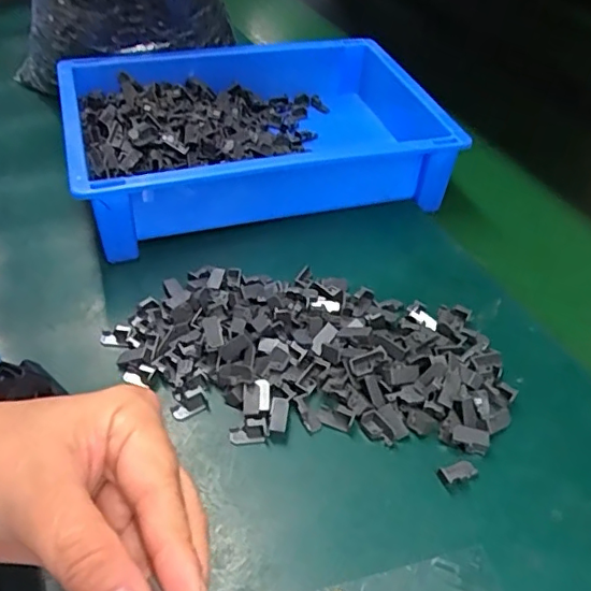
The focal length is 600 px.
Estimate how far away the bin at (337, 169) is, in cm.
52.8
